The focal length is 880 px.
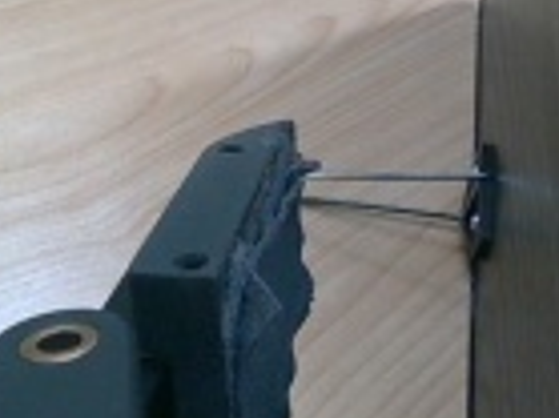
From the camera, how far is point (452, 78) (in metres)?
0.38

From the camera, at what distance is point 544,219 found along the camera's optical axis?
23.2 cm

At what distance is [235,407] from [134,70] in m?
0.25

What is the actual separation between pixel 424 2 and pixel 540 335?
0.738 ft

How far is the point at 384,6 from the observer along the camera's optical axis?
1.270ft

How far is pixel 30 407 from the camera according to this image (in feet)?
0.22

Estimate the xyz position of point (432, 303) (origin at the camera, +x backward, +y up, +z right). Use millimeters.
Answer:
(-303, -33, 54)

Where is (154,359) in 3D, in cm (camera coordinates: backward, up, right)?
(-7.9, -1.3, -1.1)

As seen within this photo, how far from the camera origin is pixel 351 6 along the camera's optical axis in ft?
1.25

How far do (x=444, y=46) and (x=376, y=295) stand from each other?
14.4cm

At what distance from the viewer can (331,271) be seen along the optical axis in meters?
0.29

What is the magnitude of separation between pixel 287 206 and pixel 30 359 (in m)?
0.04

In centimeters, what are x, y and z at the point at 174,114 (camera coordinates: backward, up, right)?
(-31.0, 3.3, -3.5)

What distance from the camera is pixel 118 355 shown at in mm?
72

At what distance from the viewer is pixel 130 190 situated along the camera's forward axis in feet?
0.94

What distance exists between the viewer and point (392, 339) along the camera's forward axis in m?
0.29
